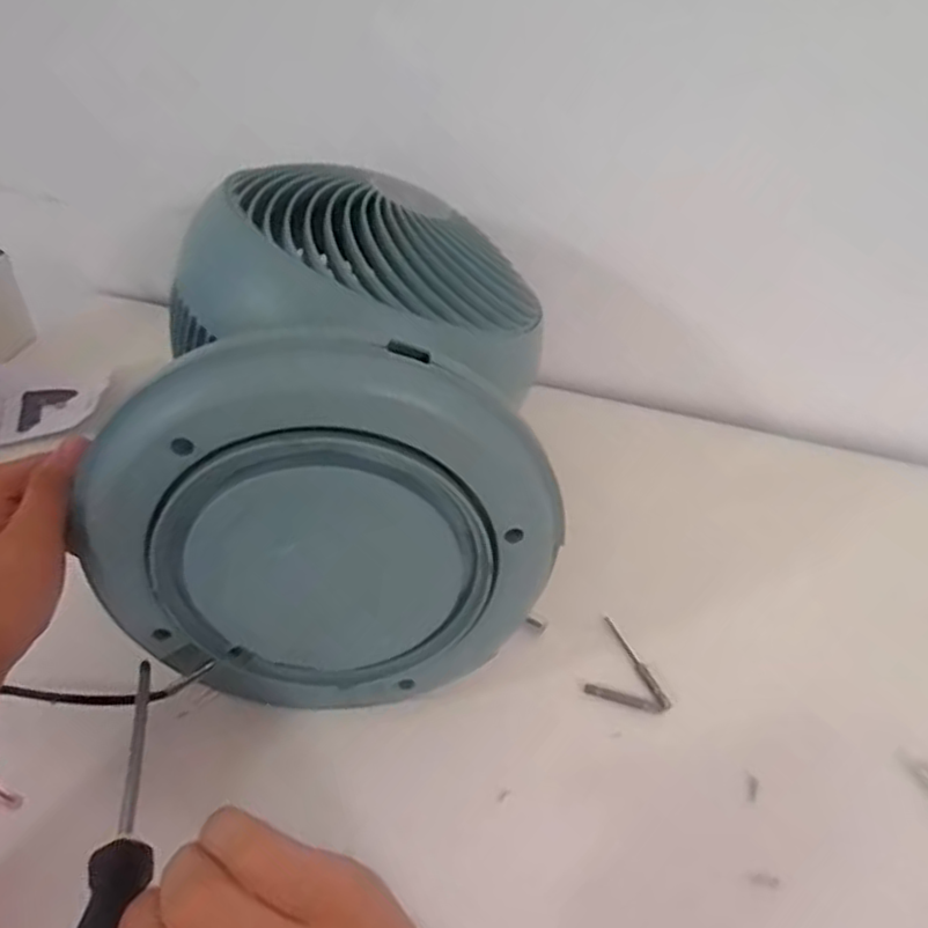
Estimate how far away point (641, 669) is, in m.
0.515
